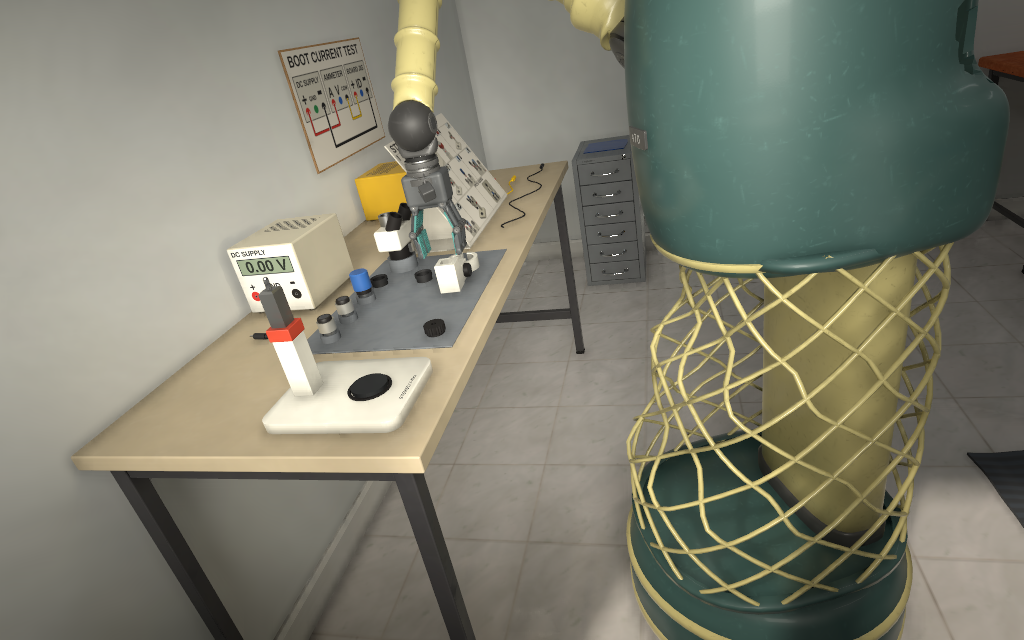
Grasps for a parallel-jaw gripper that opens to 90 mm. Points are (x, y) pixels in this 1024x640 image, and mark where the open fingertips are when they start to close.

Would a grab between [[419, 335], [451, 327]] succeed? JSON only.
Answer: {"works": true}

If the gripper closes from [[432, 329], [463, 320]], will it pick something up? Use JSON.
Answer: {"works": false, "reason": "finger_hits_object"}

